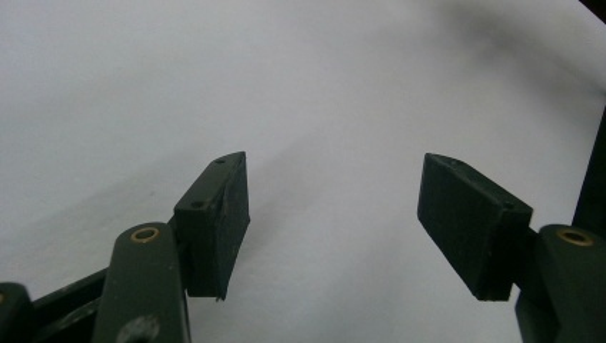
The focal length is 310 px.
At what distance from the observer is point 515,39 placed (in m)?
0.311

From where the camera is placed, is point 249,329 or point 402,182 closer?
point 249,329

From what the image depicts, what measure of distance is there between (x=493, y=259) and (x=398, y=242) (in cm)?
9.0

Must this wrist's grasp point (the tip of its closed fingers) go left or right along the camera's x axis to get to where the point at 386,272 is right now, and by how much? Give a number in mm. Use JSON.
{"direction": "right", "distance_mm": 31}

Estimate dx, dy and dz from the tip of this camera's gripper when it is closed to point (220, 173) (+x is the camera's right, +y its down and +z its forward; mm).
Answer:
(-33, -6, -27)

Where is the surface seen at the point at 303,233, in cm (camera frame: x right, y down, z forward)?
(0.1, 3.0, 14.5)

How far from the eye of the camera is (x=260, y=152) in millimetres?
156

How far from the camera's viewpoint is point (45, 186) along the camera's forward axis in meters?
0.117

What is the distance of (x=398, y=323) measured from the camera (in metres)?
0.143

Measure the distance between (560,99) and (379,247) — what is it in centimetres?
27.1

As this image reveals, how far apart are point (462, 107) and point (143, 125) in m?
0.215

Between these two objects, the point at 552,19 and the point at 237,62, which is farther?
the point at 552,19

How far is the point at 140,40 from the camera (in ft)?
0.520

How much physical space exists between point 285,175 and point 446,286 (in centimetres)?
10.3

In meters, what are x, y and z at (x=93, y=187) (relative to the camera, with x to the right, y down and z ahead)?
(-0.083, 0.007, 0.123)

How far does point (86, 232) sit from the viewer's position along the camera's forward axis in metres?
0.115

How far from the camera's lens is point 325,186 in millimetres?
160

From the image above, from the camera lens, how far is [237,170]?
9.1cm

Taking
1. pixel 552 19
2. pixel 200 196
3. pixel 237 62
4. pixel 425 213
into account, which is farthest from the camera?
pixel 552 19

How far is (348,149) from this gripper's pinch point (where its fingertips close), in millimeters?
68

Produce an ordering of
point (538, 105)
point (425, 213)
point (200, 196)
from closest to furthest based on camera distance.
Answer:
point (200, 196) < point (425, 213) < point (538, 105)

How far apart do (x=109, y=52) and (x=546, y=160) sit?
1.006 feet

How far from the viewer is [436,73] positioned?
0.238 meters

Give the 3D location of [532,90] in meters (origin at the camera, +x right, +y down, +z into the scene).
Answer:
(0.211, -0.073, 0.281)

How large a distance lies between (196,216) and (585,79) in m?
0.431

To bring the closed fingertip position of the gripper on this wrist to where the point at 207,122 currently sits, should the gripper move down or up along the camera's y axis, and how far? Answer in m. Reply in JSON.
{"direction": "up", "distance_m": 0.031}

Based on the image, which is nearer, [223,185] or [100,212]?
[223,185]
